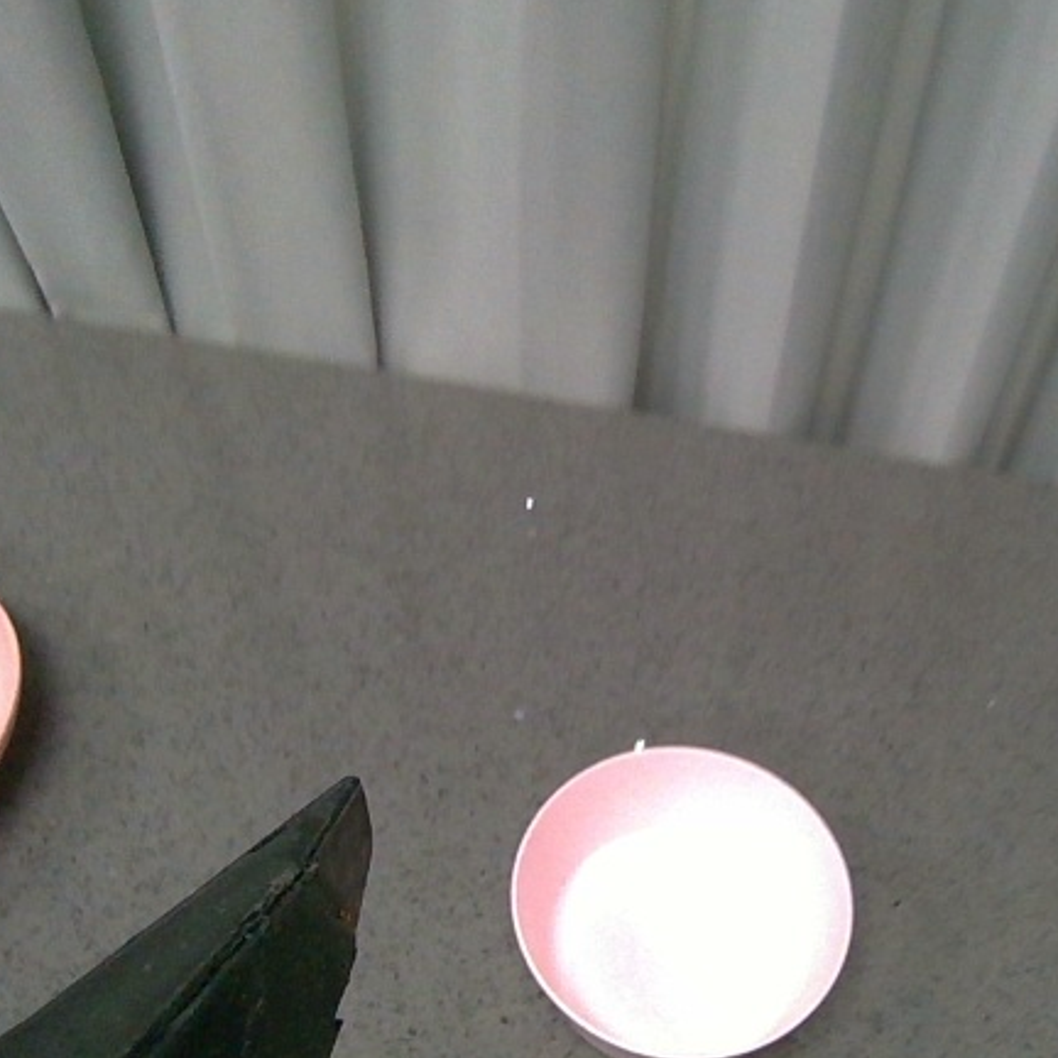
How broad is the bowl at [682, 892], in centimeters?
Around 12.1 centimeters
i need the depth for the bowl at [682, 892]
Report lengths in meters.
Around 0.393 meters
